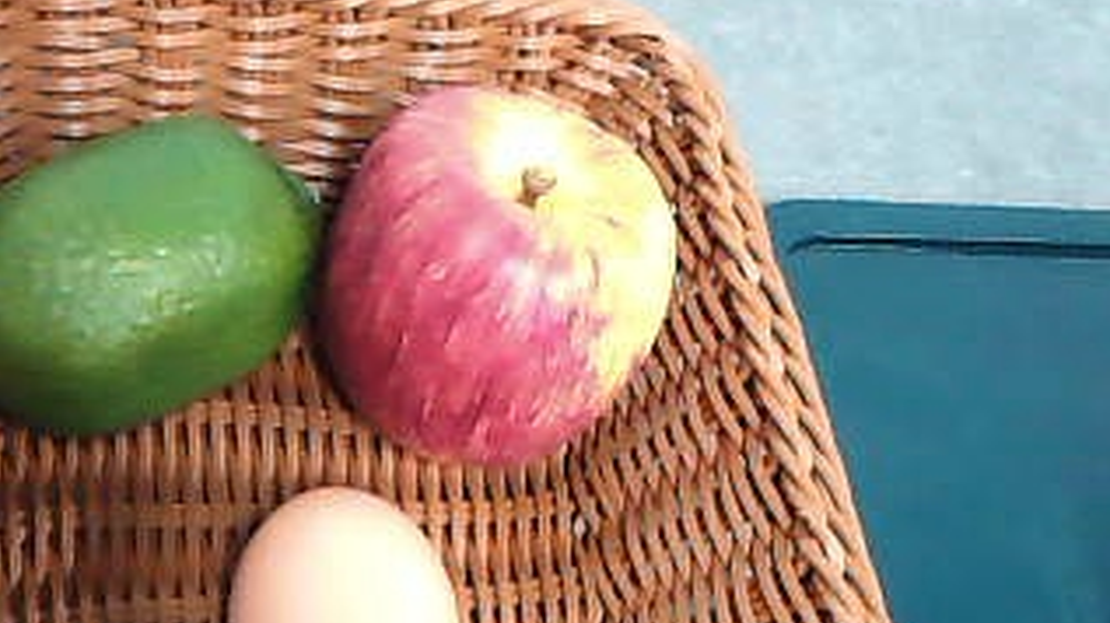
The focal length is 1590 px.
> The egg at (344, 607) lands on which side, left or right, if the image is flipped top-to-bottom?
Left
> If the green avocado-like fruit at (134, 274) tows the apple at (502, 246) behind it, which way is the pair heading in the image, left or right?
Left
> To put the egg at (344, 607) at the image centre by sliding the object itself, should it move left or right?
Right
